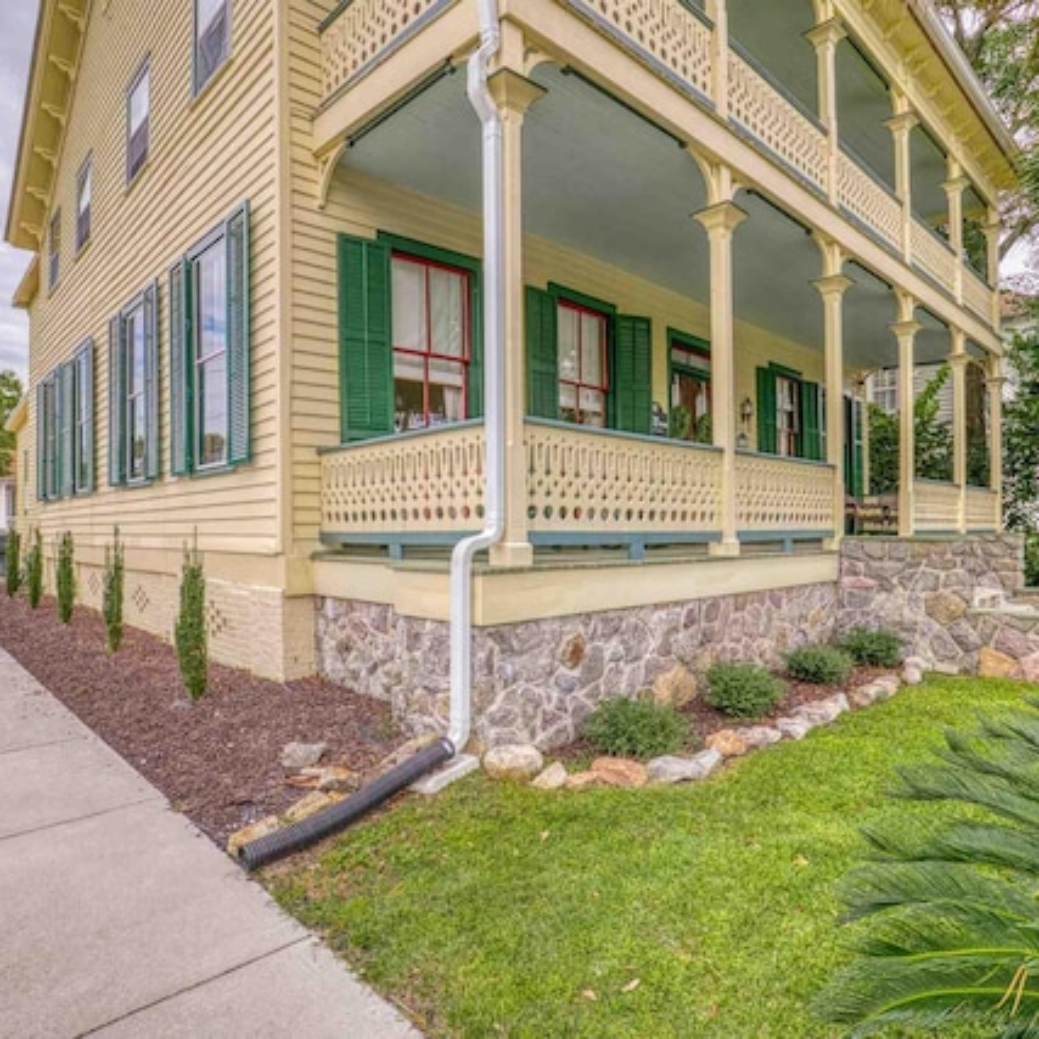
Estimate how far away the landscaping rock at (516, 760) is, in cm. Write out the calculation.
Edges: (481, 760), (544, 764)
Real size ≈ 35.3 cm
Size in pixels = √((544 - 481)² + (764 - 760)²) = 63 px
Focal length ≈ 730 px
Distance from the camera = focal length × real size / size in pixels = 730 × 35.3 / 63 = 409.0 cm
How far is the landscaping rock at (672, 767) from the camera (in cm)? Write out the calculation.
Edges: (647, 769), (702, 769)
Real size ≈ 31.5 cm
Size in pixels = 702 - 647 = 55 px
Distance from the camera = focal length × real size / size in pixels = 730 × 31.5 / 55 = 418.1 cm
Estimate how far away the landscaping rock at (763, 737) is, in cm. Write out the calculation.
Edges: (739, 736), (782, 736)
Real size ≈ 28.3 cm
Size in pixels = 782 - 739 = 43 px
Distance from the camera = focal length × real size / size in pixels = 730 × 28.3 / 43 = 480.4 cm
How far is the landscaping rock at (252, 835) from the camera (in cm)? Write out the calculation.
Edges: (228, 848), (278, 817)
Real size ≈ 27.1 cm
Size in pixels = √((278 - 228)² + (848 - 817)²) = 59 px
Distance from the camera = focal length × real size / size in pixels = 730 × 27.1 / 59 = 335.3 cm
